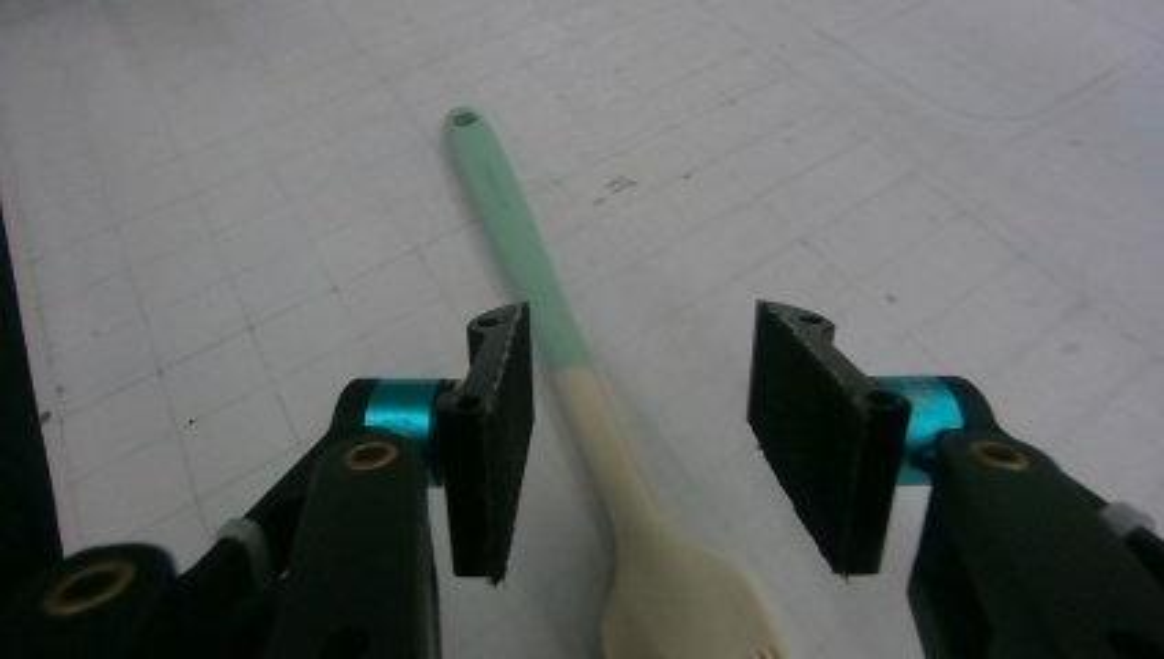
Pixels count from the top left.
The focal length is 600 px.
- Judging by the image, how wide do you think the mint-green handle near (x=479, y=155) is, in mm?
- 13 mm
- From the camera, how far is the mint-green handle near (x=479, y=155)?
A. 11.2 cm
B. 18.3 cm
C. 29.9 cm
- B
